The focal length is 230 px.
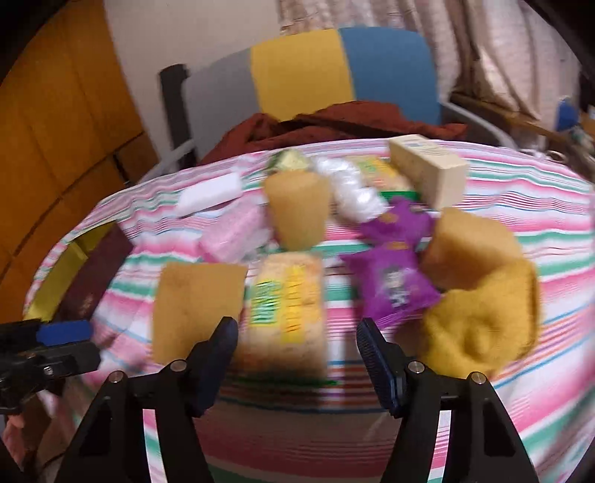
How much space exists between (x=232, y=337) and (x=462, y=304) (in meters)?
0.108

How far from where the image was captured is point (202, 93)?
78.0 cm

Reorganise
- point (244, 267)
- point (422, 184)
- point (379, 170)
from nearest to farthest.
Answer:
point (244, 267) < point (422, 184) < point (379, 170)

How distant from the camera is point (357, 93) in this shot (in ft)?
2.291

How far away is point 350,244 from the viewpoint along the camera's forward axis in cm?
19.6

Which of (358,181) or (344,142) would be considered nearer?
(358,181)

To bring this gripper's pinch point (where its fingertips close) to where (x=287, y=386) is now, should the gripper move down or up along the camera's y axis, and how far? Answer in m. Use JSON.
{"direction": "down", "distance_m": 0.040}

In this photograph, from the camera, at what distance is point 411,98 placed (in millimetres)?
661

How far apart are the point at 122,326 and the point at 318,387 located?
0.669 ft

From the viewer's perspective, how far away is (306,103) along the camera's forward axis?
2.479 ft

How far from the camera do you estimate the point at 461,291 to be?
8.7cm

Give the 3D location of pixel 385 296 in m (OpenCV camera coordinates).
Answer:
(0.053, 0.021, 0.126)

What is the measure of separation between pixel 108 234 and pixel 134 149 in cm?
124.8

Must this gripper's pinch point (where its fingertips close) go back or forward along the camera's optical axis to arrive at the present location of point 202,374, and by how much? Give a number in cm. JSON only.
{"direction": "back", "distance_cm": 6.1}

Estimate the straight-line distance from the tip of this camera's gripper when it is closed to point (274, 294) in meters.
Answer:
0.025

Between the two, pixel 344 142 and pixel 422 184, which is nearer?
pixel 422 184

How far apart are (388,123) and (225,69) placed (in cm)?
79.4

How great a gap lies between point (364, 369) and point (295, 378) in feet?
0.135

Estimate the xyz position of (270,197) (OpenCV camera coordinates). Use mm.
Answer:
(-21, -50, 179)

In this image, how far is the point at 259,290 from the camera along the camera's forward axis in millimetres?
144

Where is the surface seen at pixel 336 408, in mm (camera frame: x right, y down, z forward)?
(23, 84, 109)

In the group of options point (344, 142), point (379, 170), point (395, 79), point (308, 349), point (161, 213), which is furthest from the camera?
point (395, 79)

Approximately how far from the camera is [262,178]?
319 millimetres

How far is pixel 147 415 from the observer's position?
0.117 m

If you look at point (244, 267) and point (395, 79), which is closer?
point (244, 267)

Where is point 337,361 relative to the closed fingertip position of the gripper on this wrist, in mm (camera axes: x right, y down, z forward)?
(24, 25, 0)

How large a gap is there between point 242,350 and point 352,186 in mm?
163
